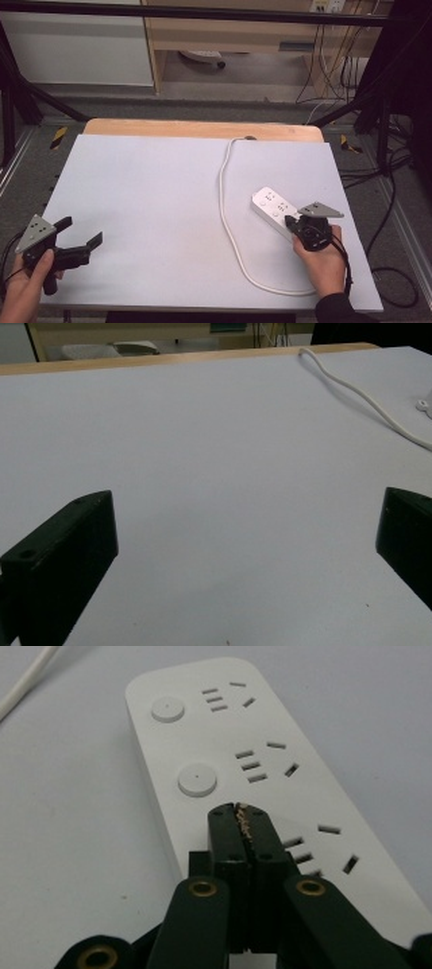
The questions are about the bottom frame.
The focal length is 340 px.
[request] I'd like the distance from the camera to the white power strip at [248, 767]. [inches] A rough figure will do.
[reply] 5 in.
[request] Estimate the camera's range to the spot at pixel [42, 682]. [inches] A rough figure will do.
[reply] 8 in.
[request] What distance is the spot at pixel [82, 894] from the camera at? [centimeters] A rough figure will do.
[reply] 13 cm.
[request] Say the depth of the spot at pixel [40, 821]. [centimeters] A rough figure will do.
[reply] 15 cm.
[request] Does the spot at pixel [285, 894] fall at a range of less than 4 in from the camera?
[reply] Yes.
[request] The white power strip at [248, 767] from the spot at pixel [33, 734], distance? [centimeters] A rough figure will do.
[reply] 12 cm.
